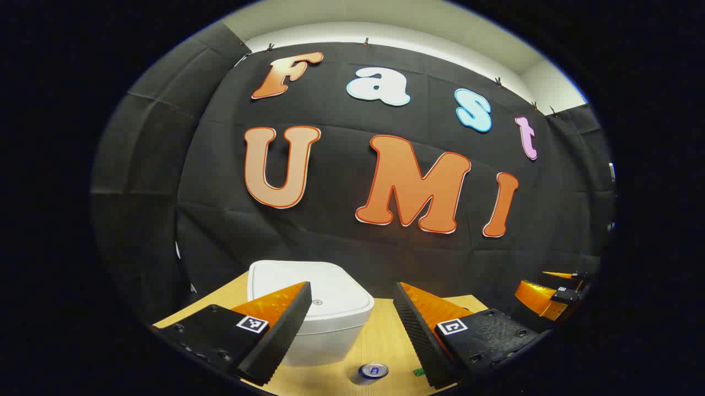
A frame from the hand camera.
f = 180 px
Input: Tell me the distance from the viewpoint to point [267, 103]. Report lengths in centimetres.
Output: 55.1 centimetres
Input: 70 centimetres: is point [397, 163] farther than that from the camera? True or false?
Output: false
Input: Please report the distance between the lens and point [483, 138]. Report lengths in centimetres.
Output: 51.0 centimetres
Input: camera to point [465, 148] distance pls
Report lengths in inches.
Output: 20.6 inches
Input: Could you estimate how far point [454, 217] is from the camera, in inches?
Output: 22.1 inches
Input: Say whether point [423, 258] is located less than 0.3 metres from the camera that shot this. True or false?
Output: false
